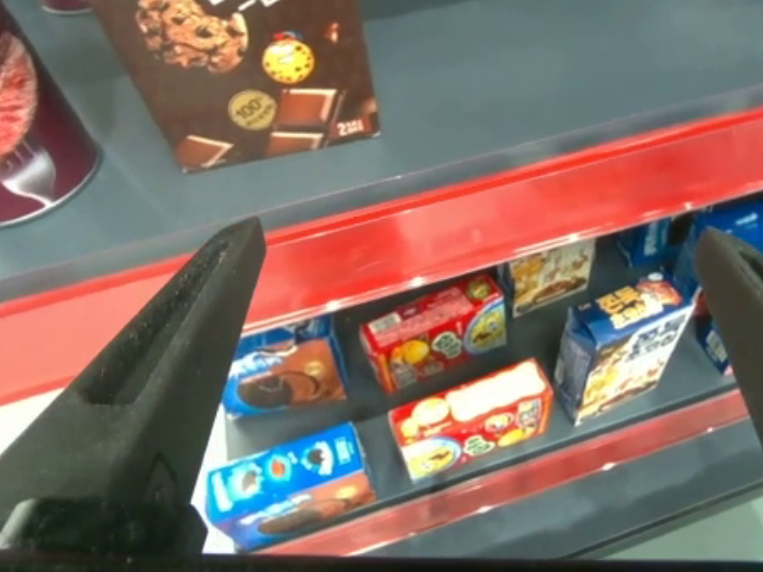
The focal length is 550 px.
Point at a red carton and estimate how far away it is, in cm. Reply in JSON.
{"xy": [447, 327], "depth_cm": 60.1}
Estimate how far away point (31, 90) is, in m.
0.222
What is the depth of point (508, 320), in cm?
68.2
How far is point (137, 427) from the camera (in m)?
0.075
